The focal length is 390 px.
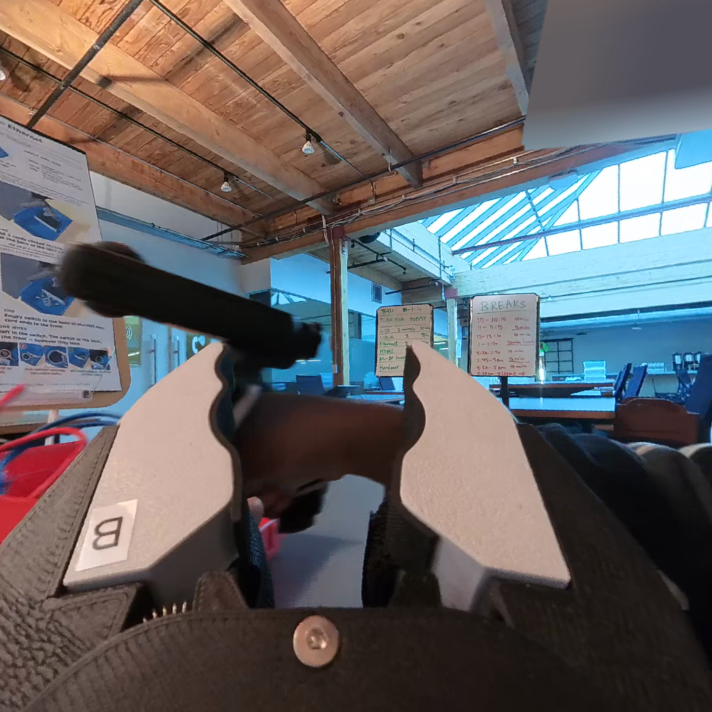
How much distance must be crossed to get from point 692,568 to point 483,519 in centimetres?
22.7

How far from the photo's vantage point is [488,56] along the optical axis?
10.919 feet

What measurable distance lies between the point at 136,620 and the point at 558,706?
5.5cm

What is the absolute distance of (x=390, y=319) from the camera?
5.868 ft

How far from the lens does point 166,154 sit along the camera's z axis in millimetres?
4249

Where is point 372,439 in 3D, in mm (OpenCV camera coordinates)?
(8, 48, 216)

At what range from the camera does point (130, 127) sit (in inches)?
147.91

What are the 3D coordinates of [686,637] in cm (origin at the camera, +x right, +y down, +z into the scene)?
(4.5, 3.9, 5.6)

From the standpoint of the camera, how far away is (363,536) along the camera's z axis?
41.8 centimetres

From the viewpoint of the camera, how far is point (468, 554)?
63 millimetres

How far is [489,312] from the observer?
5.279ft

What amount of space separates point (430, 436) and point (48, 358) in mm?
586

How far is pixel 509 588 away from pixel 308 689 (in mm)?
34

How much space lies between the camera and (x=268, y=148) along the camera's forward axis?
14.060ft

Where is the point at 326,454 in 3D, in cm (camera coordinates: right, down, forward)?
(-1.8, 5.6, 21.5)

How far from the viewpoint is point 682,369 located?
17.499 ft
